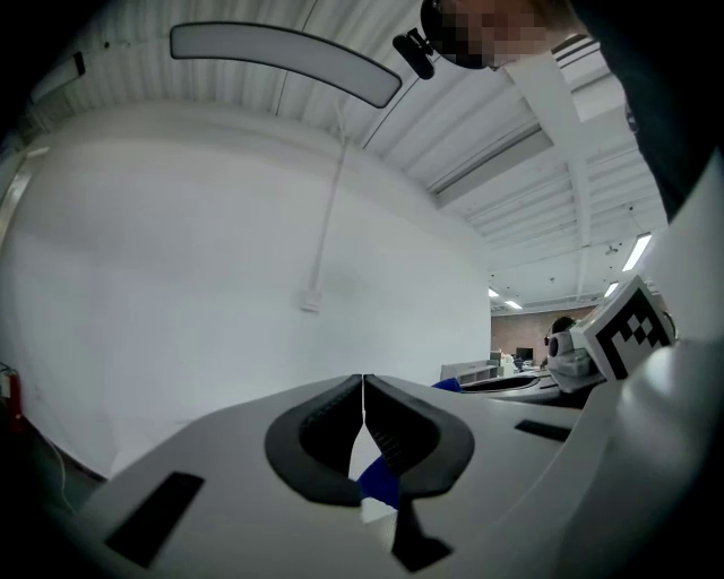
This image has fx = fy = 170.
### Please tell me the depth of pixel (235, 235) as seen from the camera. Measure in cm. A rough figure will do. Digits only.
66

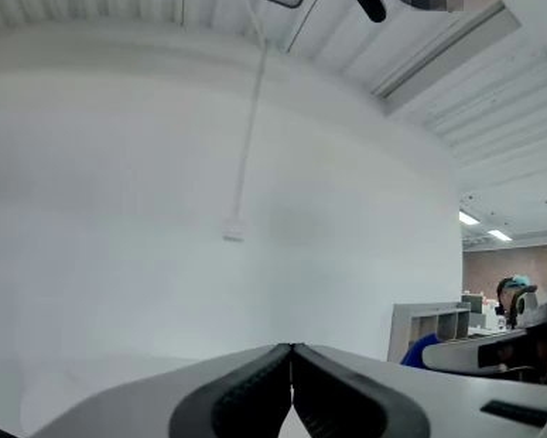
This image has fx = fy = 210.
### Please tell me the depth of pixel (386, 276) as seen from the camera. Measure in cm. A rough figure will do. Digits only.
118

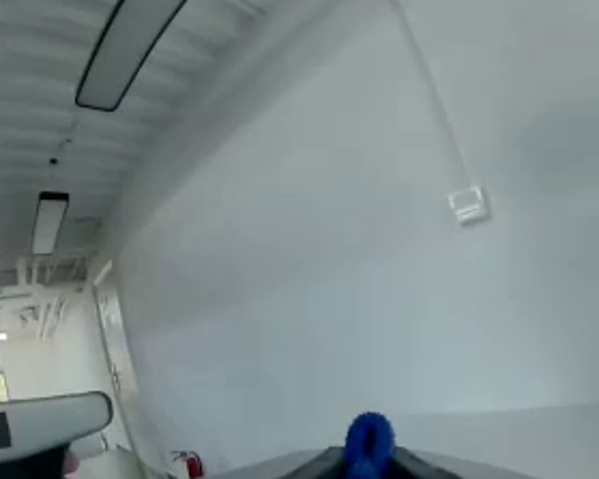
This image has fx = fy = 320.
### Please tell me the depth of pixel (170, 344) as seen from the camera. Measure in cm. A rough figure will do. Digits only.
209

